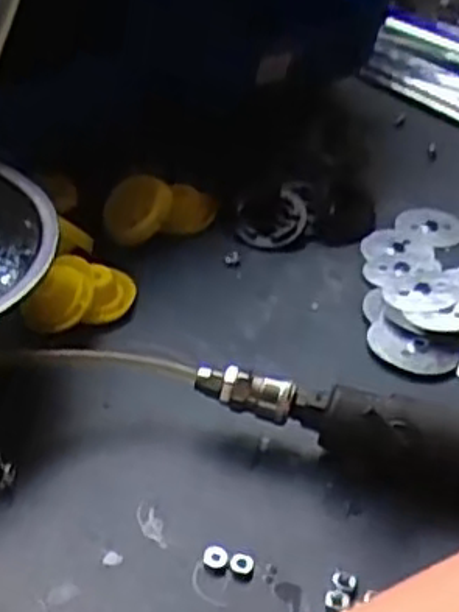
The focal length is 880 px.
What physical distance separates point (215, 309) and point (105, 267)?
72mm

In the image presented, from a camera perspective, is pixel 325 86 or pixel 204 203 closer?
pixel 204 203

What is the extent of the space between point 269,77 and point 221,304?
21.5cm

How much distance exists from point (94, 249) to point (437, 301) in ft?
0.68

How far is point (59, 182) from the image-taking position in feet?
1.98

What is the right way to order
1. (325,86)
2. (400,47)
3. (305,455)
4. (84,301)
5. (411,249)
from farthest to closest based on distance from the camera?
(400,47) > (325,86) > (411,249) > (84,301) > (305,455)

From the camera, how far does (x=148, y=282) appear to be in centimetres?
54.5

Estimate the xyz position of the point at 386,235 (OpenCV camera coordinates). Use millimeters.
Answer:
(103, -45, 612)

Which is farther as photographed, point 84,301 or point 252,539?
point 84,301

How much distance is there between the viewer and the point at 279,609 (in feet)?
1.22

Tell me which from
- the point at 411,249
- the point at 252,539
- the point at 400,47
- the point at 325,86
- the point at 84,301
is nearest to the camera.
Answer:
the point at 252,539

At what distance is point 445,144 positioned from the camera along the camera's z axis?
72.9cm

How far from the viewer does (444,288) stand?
549 millimetres

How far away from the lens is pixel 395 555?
0.39 meters

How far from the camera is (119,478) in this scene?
42.3cm

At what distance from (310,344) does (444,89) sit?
359 millimetres

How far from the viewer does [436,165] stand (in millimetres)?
690

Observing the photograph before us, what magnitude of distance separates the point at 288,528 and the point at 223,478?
4.6 centimetres

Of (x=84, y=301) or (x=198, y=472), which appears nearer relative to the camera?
(x=198, y=472)

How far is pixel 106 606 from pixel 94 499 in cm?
6.0

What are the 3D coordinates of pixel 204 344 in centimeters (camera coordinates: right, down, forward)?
(-1.5, 2.3, 52.3)

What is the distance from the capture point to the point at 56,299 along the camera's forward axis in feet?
1.64

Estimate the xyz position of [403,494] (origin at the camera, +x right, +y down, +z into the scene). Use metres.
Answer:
(0.084, 0.091, 0.428)
